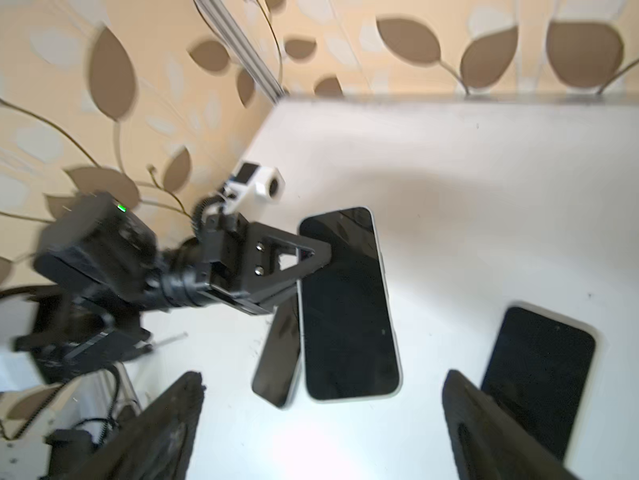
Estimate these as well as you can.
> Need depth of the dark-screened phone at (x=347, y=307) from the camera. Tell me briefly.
It's roughly 220 millimeters from the lens.
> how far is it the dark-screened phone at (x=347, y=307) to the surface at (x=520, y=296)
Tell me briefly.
207 millimeters or so.
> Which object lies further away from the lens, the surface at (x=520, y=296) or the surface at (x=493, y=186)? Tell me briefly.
I'd go with the surface at (x=493, y=186).
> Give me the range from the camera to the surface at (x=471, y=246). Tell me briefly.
It's about 334 millimeters away.
